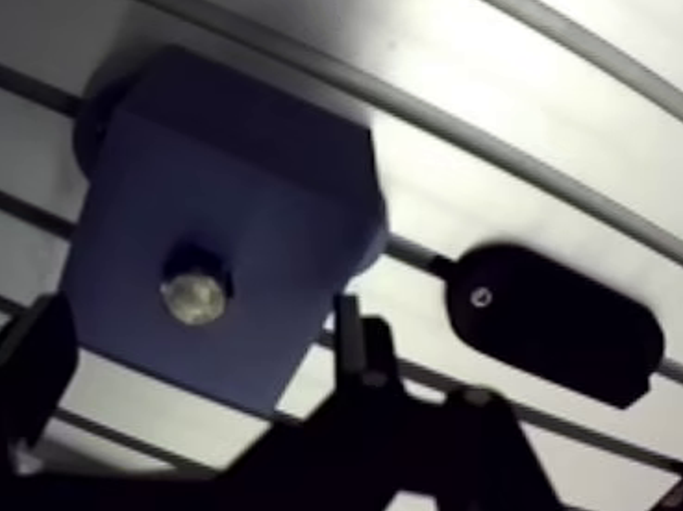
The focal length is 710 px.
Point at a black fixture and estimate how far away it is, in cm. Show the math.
Position in the image: (556, 326)
Endpoints: (518, 369), (567, 265)
Size in pixels = sqrt((567 - 518)**2 + (369 - 265)**2) = 115 px
Actual size ~ 4.4 cm
Distance = focal length * actual size / size in pixels = 710 * 4.4 / 115 = 27.2 cm
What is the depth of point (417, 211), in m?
0.259
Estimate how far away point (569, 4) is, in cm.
22.0
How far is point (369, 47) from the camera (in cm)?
23.0
